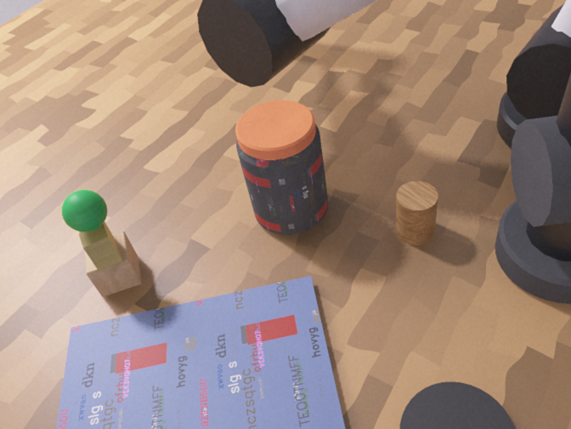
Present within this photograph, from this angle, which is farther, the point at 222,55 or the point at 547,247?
the point at 222,55

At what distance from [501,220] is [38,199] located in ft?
1.800

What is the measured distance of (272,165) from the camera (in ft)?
1.684

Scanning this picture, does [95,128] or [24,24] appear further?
[24,24]

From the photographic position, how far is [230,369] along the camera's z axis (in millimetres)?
482

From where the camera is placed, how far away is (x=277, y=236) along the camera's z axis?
593 mm

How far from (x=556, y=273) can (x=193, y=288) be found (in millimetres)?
350

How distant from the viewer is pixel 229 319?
51.8 centimetres

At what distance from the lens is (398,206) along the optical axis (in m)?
0.536

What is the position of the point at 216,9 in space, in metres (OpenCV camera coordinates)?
(-0.069, -0.204, 0.544)

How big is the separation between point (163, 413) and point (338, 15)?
402 mm

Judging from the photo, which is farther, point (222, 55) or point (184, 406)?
point (222, 55)

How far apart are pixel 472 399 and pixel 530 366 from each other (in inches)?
2.45

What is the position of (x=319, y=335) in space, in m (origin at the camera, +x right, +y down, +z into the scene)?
(0.032, 0.110, 0.492)

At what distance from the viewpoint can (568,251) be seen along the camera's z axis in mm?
466

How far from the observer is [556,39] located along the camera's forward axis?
1.721 ft

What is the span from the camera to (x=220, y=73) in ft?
2.735
